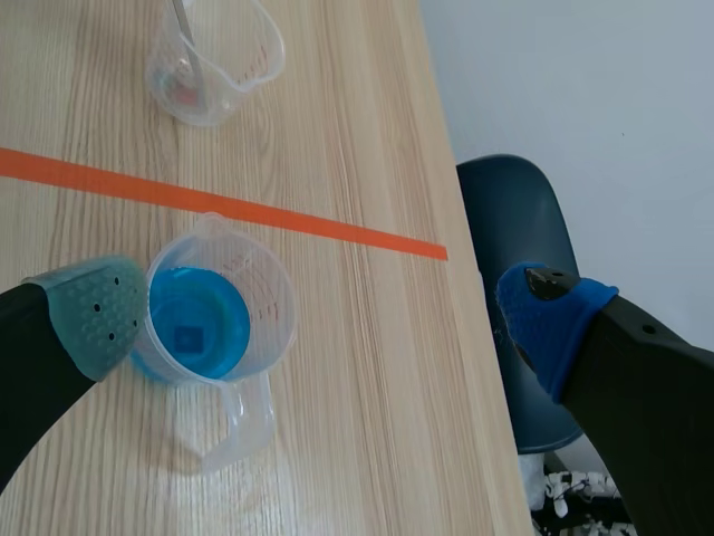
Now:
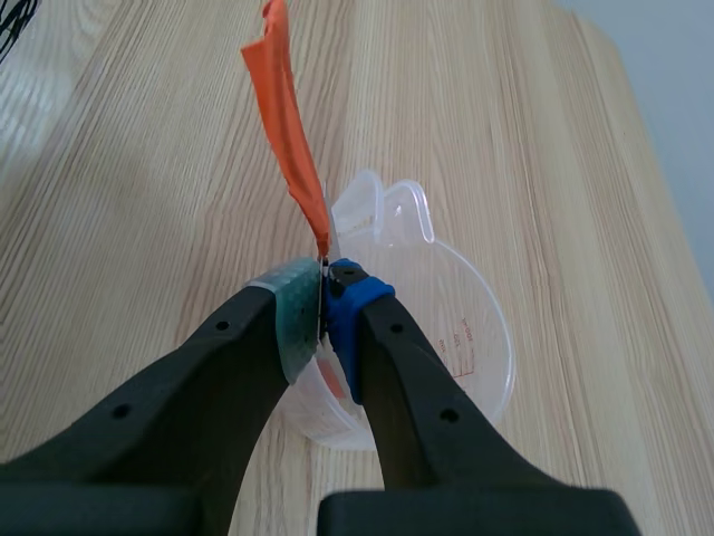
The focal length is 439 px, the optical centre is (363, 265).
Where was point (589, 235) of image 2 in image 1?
[365, 55]
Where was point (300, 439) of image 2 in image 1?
[169, 120]
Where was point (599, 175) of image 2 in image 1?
[377, 19]
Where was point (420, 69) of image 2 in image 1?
out of view
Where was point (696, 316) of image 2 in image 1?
[432, 119]
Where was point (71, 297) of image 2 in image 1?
out of view
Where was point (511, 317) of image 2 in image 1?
[306, 89]
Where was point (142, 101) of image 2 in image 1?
out of view
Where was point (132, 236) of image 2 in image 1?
out of view
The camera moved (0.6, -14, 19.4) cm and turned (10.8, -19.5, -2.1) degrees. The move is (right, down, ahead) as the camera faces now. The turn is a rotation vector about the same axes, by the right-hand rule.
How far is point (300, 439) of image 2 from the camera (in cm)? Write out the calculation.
In image 1: (169, 120)
Lens distortion: small
Corrected for the turn = (169, 120) rotated by (-10.8, 19.5, 2.1) degrees = (337, 212)
Shift in y = 212 − 439 = -227 px
Pixels from centre = 212 − 265 = -53 px
Depth = (focal length × move down − pixels from centre × move ahead) ÷ shift = (439 × (-14) − (-53) × 19.4) ÷ (-227) = (-6146 − (-1028.2)) ÷ (-227) = -5117.8 ÷ (-227) = 22.5 cm
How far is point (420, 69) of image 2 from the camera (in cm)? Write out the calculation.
In image 1: out of view, so can't triangulate
Depth ≈ 40.3 cm
